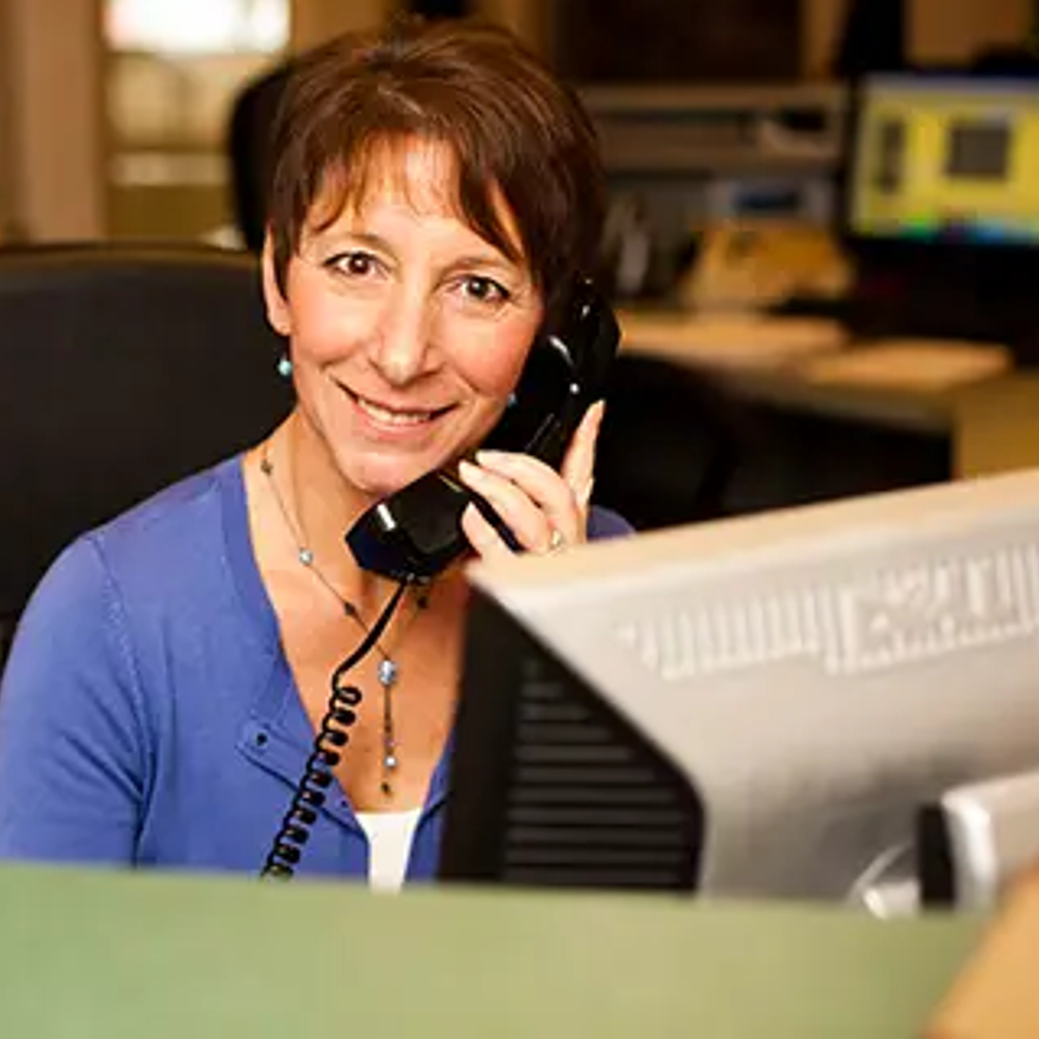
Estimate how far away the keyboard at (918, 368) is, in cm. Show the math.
Edge pixels: (803, 365), (1011, 365)
Actual size ≈ 31.0 cm
Size in the image = 1011 - 803 = 208 px
Focal length ≈ 3070 px
Depth = focal length · actual size / size in the image = 3070 · 31.0 / 208 = 457.5 cm
